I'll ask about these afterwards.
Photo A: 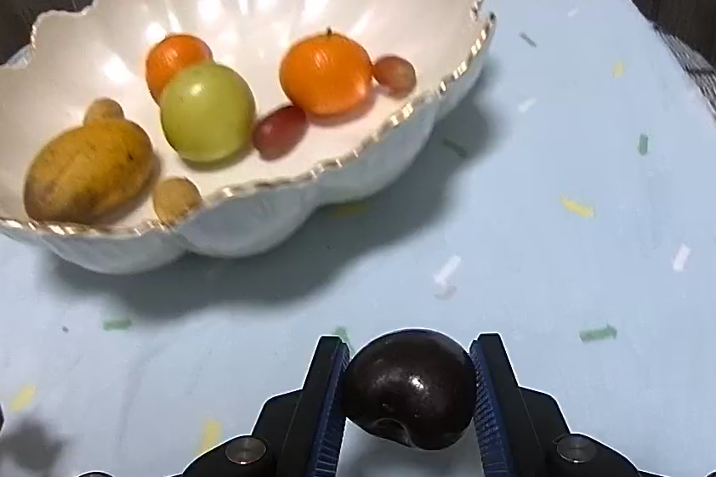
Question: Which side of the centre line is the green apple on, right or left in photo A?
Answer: Left

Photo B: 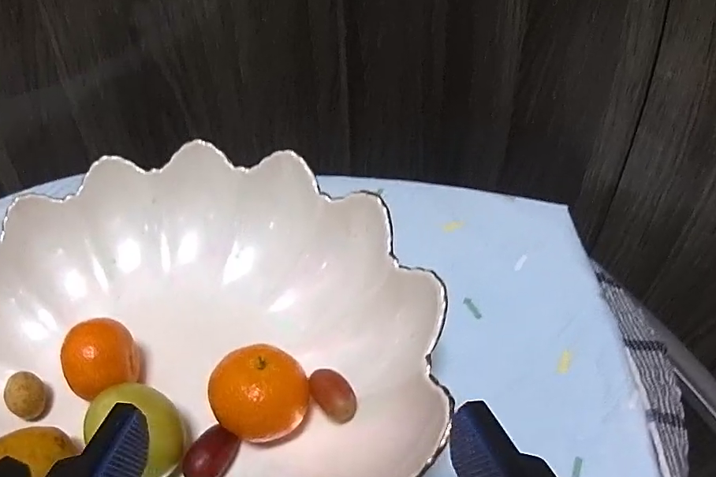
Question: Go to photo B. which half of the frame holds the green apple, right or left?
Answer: Left

